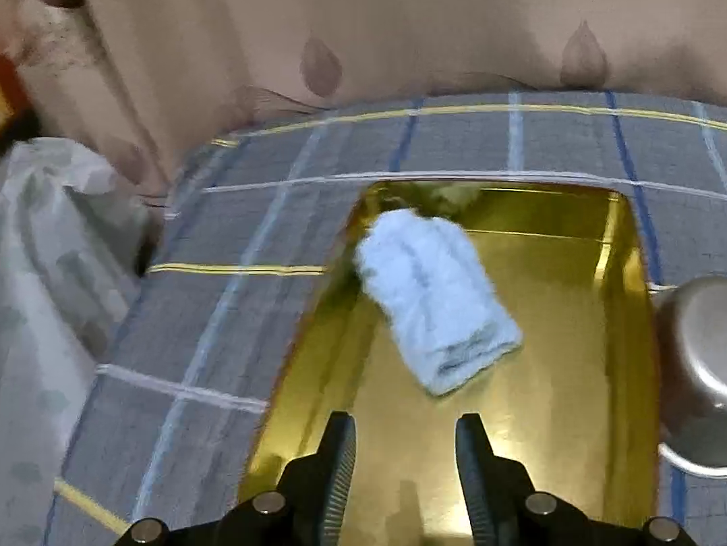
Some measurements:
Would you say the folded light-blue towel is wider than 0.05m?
yes

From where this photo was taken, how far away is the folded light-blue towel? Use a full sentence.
Looking through the camera, the folded light-blue towel is about 0.222m away.

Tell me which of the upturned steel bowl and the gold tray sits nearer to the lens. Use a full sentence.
Of the upturned steel bowl and the gold tray, the shallower in depth is the upturned steel bowl.

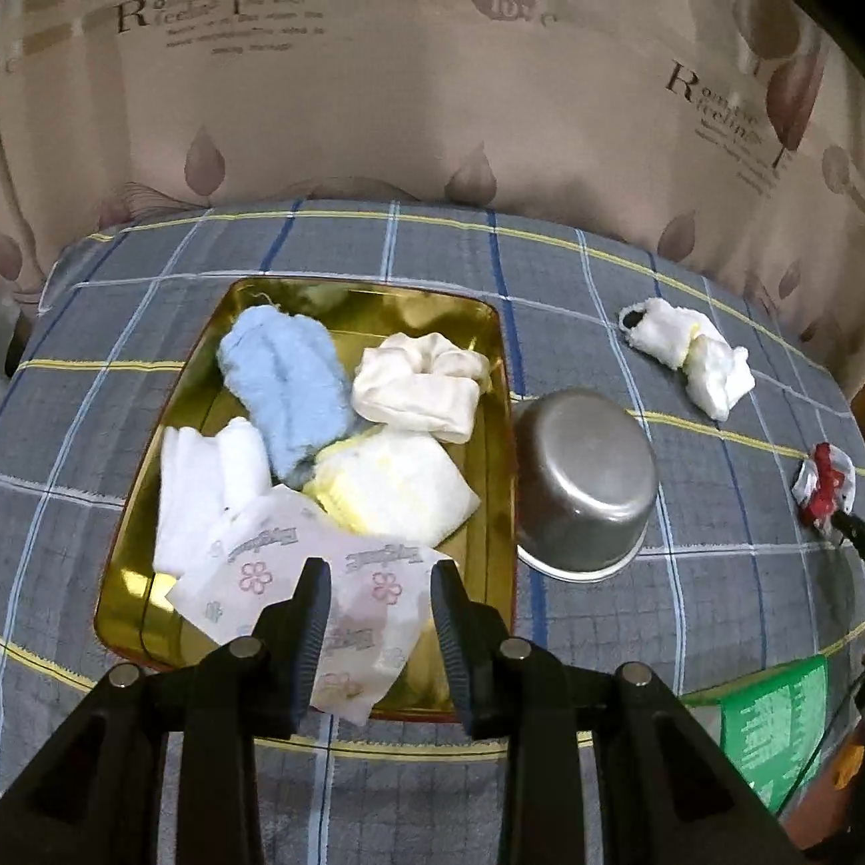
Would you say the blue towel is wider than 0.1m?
no

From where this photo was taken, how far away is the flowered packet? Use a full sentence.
Looking through the camera, the flowered packet is about 0.156m away.

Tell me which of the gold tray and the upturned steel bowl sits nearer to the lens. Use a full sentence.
Of the gold tray and the upturned steel bowl, the shallower in depth is the upturned steel bowl.

